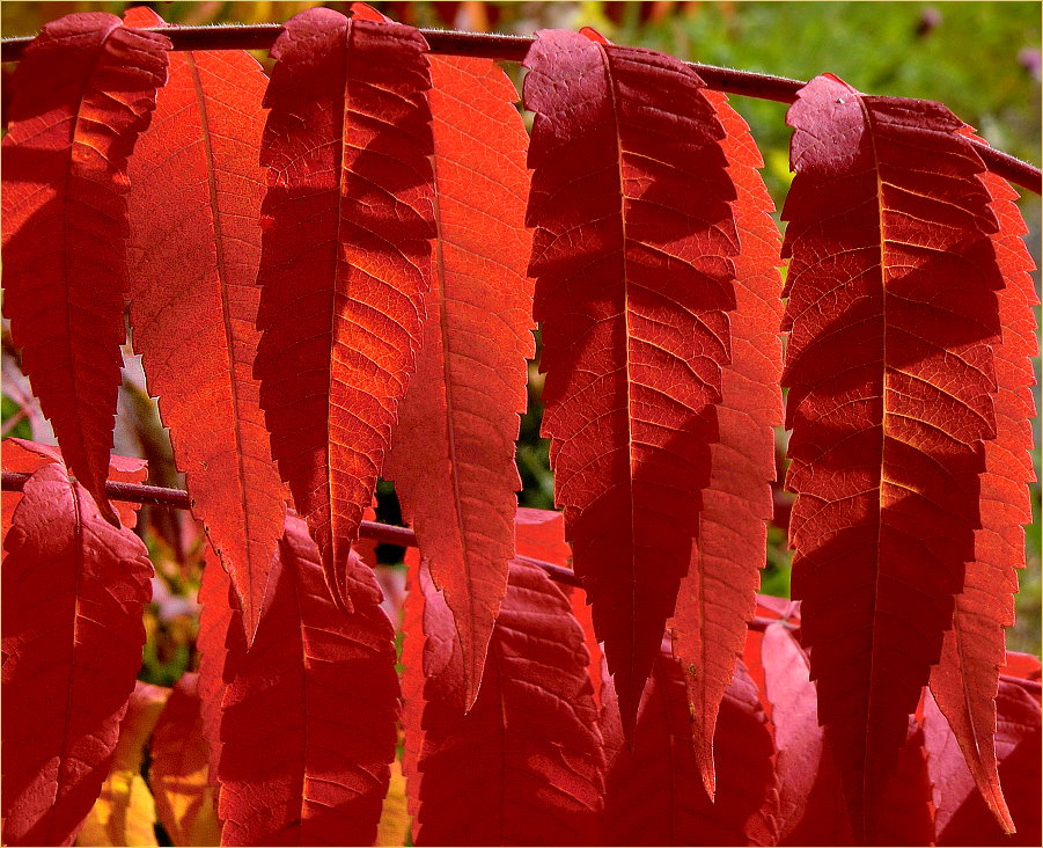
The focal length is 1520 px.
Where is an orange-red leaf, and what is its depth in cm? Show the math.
Pixel: (737, 457)
Endpoints: (709, 792), (726, 97)
Apparent size = sqrt((726 - 709)^2 + (792 - 97)^2) = 695 px
Actual size: about 9.8 cm
Depth = focal length * actual size / apparent size = 1520 * 9.8 / 695 = 21.4 cm
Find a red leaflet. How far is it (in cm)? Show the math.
Pixel: (882, 406)
Endpoints: (871, 834), (888, 99)
Apparent size = sqrt((888 - 871)^2 + (834 - 99)^2) = 735 px
Actual size: about 9.7 cm
Depth = focal length * actual size / apparent size = 1520 * 9.7 / 735 = 20.1 cm
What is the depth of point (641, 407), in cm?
20.0
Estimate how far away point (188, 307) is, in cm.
21.3
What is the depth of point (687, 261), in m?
0.201
